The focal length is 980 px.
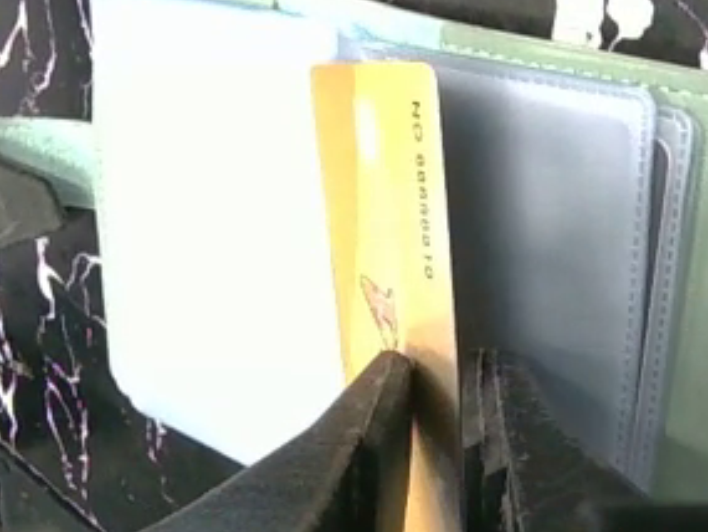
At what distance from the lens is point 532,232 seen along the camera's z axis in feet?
0.488

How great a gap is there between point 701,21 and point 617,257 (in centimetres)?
3.6

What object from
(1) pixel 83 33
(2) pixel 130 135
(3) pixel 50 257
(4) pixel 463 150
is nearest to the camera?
(4) pixel 463 150

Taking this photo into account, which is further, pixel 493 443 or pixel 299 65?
pixel 299 65

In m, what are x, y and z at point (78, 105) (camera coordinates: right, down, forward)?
(-0.066, -0.039, 0.248)

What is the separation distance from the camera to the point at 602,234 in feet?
0.462

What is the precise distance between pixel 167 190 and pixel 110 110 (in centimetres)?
2.3

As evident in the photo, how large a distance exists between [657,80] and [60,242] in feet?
0.611

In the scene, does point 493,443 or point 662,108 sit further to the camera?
point 662,108

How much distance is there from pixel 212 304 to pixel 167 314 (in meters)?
0.016

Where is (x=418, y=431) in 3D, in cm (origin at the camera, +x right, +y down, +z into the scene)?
(1.0, 2.5, 15.0)

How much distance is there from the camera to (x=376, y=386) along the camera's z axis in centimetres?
12.5

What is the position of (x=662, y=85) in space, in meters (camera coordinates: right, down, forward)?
(0.043, -0.025, 0.132)

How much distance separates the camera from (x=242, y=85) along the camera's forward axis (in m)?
0.185

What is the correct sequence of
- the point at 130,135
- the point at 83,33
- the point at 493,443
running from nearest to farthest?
the point at 493,443 < the point at 130,135 < the point at 83,33

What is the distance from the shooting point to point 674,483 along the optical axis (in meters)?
0.146

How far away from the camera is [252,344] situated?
0.201 meters

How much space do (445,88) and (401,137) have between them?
0.060ft

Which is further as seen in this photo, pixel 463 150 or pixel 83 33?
pixel 83 33

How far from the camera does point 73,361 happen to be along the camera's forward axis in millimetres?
287

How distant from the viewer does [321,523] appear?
0.081m

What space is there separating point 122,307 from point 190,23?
0.071m

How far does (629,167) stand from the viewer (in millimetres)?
135
